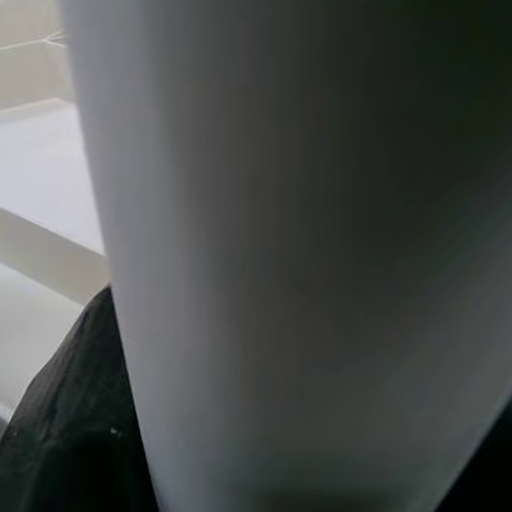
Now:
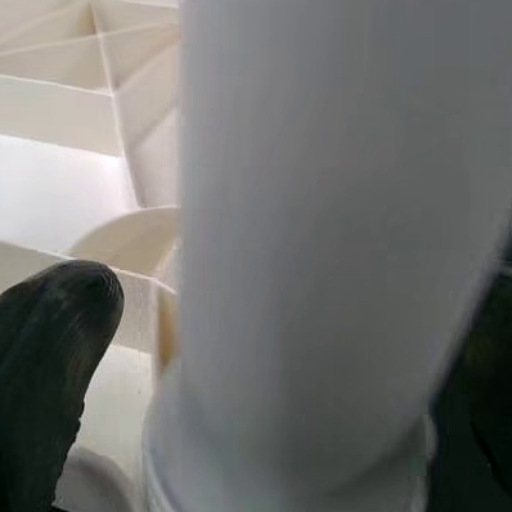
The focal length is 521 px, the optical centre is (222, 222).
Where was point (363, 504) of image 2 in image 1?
out of view
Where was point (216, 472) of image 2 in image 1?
out of view
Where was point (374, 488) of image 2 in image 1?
out of view
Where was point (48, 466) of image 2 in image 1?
on the gripper
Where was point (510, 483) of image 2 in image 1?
on the gripper
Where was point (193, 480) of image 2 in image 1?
out of view
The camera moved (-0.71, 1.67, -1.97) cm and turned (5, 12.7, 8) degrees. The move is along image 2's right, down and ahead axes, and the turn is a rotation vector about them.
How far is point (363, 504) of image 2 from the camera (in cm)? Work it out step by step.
Match in image 1: out of view, so can't triangulate
Depth by eye ≈ 7.1 cm
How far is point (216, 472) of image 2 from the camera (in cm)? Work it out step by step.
Match in image 1: out of view, so can't triangulate
Depth by eye ≈ 7.1 cm
